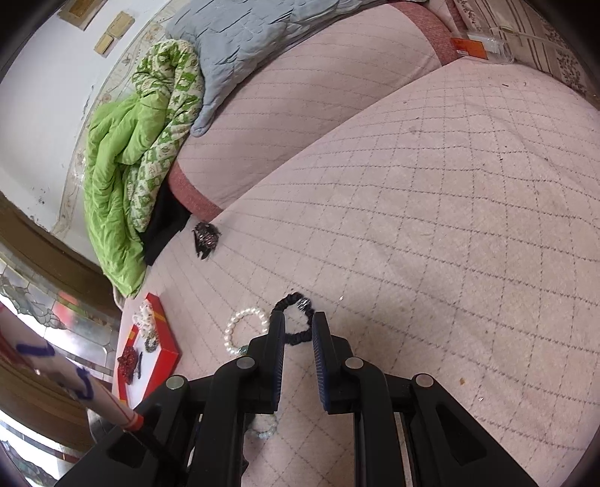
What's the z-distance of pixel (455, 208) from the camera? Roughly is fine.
Roughly 7 in
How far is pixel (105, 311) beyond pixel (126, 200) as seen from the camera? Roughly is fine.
Roughly 13 in
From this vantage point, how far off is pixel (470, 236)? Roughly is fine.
Roughly 6 in
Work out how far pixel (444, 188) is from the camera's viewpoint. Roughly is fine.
Roughly 7 in
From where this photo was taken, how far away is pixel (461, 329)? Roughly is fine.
Roughly 5 in
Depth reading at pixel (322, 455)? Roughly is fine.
Roughly 5 in
